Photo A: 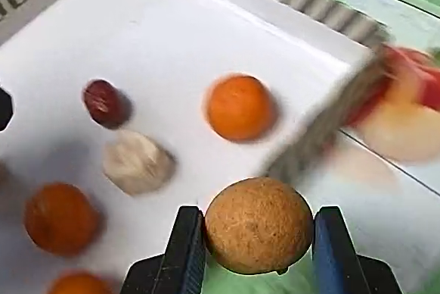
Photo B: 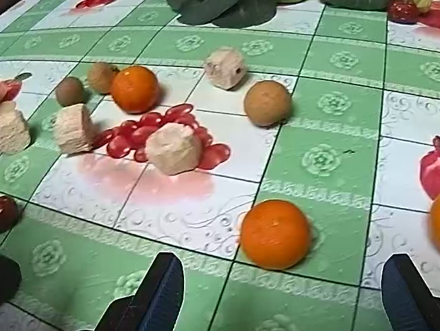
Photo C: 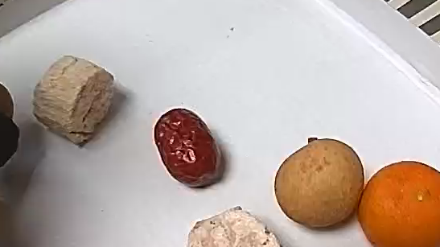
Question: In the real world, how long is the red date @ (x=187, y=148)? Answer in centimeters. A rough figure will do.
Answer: Probably 3 cm.

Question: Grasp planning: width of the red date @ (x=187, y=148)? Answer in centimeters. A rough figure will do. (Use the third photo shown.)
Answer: 2 cm, roughly.

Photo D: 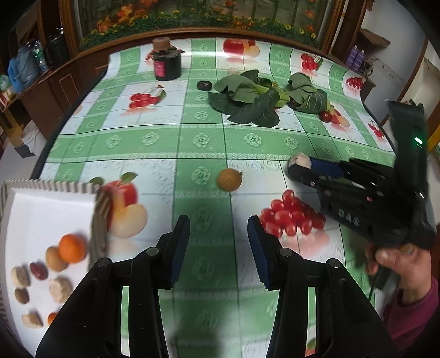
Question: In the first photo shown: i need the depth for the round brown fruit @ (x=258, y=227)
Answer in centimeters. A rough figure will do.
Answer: It's roughly 11 cm from the lens.

